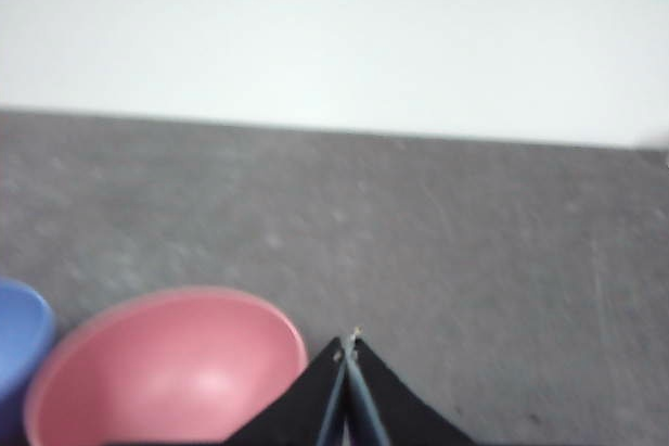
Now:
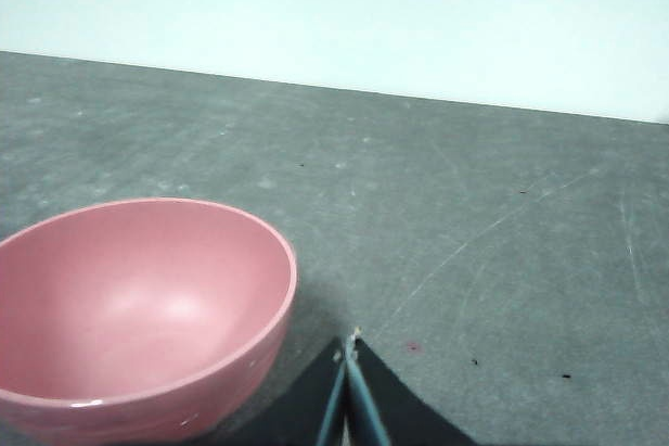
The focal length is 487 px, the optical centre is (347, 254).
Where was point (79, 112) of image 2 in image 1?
[99, 174]
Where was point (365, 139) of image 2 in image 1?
[362, 186]
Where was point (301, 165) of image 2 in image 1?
[303, 218]
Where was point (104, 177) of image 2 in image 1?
[129, 243]
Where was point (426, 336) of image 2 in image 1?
[417, 387]
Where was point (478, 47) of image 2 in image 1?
[462, 87]
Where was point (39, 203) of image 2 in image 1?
[75, 276]
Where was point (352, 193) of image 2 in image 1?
[351, 246]
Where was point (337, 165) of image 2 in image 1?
[337, 216]
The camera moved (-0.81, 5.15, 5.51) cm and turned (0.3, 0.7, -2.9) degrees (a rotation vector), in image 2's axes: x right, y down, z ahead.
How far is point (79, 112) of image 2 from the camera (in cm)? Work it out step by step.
In image 1: (99, 174)
Lens distortion: small
Without the rotation = (99, 174) rotated by (-0.3, -0.7, 2.9) degrees = (96, 163)
Parallax in y = 163 - 112 = 51 px
Pixels from centre = 163 - 254 = -91 px
Depth = (focal length × move down - pixels from centre × move ahead) / parallax = (487 × 5.15 - (-91) × 5.51) / 51 = (2508.05 - (-501.41)) / 51 = 3009.46 / 51 = 59.0 cm
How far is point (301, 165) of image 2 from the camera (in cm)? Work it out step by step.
In image 1: (303, 218)
Lens distortion: small
Without the rotation = (303, 218) rotated by (-0.3, -0.7, 2.9) degrees = (299, 218)
Parallax in y = 218 - 165 = 53 px
Pixels from centre = 218 - 254 = -36 px
Depth = (focal length × move down - pixels from centre × move ahead) / parallax = (487 × 5.15 - (-36) × 5.51) / 53 = (2508.05 - (-198.36)) / 53 = 2706.41 / 53 = 51.1 cm
